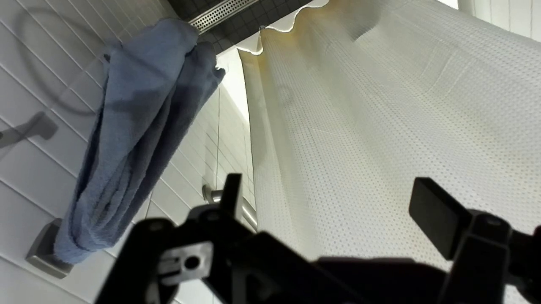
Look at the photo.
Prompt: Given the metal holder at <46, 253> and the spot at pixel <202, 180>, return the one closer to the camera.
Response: The nearer to the camera, of the metal holder at <46, 253> and the spot at pixel <202, 180>, is the metal holder at <46, 253>.

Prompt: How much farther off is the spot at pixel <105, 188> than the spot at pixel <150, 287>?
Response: Along the depth axis, the spot at pixel <105, 188> lies beyond the spot at pixel <150, 287> by 29.3 cm.

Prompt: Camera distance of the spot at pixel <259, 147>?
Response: Along the camera's viewing axis, the spot at pixel <259, 147> is 80.5 cm out.

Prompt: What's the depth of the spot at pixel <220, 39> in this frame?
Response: The spot at pixel <220, 39> sits 148.1 cm from the camera.

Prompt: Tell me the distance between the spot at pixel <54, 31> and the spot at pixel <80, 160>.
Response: A string stretched from the spot at pixel <54, 31> to the spot at pixel <80, 160> would measure 26.5 cm.

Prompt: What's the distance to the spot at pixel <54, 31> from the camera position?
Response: The spot at pixel <54, 31> lies at roughly 56.8 cm from the camera.

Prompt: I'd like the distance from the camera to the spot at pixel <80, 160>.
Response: From where the picture was taken, the spot at pixel <80, 160> is about 48.8 cm away.

